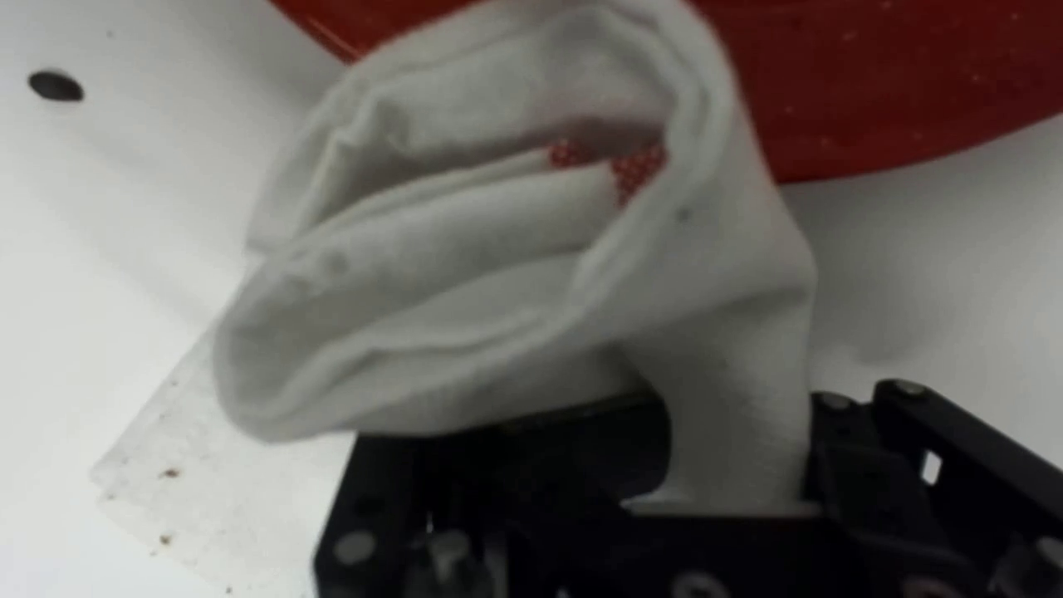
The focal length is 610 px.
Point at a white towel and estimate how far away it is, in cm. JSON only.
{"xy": [526, 235], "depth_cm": 12.9}
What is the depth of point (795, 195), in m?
0.155
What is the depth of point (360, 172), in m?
0.137
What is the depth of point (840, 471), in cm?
9.8
